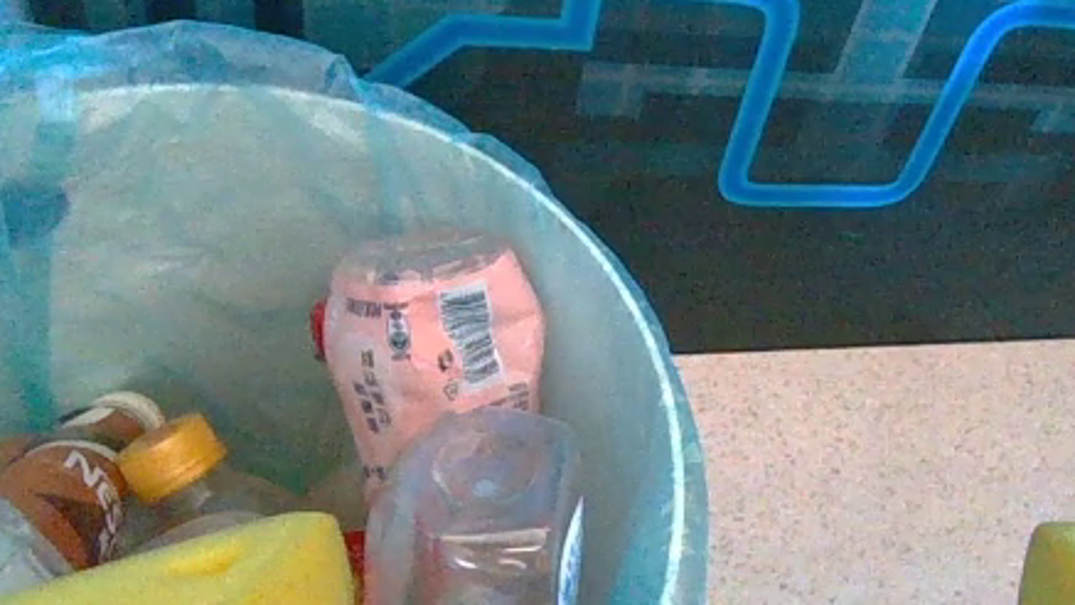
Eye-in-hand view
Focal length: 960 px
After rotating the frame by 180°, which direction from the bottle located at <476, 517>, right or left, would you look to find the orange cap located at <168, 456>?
right

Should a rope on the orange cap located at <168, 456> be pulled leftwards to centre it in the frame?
no

